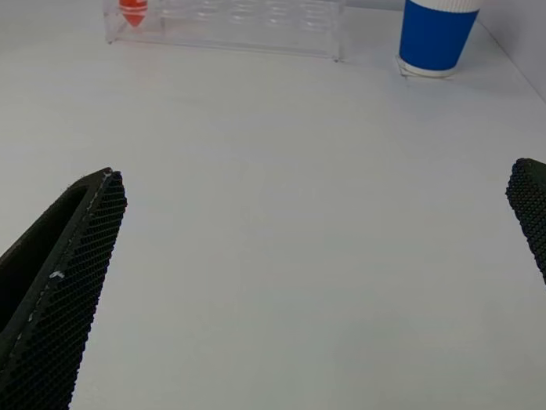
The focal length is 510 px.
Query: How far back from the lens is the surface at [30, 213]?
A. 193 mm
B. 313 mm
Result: B
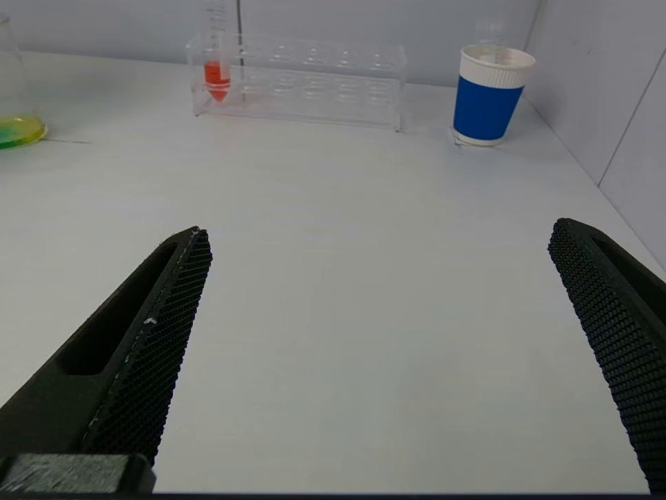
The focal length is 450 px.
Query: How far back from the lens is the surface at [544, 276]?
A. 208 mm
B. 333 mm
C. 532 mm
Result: B
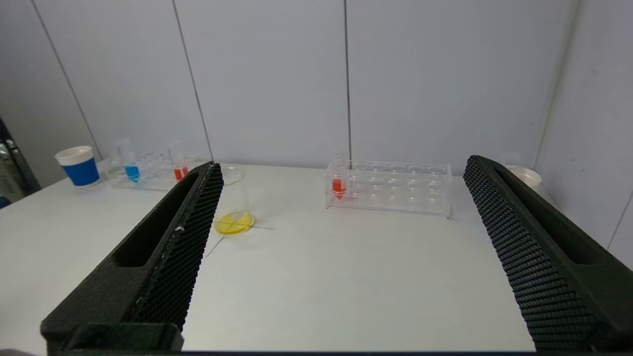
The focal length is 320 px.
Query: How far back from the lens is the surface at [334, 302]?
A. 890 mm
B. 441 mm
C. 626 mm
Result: B
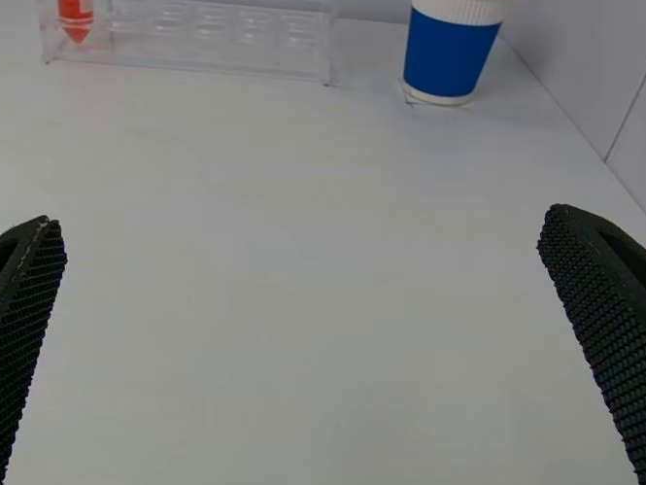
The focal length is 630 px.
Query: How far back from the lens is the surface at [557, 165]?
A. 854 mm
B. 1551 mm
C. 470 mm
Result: C
